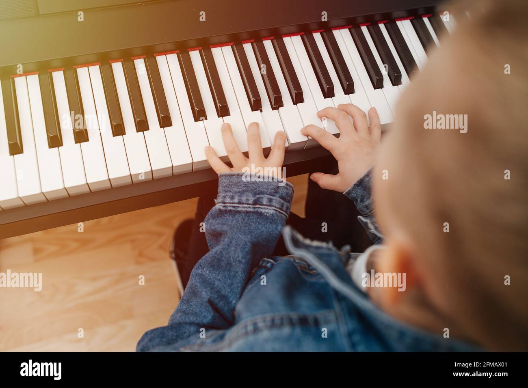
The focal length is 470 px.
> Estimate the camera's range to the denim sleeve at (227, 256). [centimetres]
About 51 centimetres.
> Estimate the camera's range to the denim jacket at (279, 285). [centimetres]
About 48 centimetres.
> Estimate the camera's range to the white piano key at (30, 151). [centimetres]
About 51 centimetres.
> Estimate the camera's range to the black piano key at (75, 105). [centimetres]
About 53 centimetres.
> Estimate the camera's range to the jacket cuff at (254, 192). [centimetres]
About 53 centimetres.
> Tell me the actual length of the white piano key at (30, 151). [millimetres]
137 millimetres.
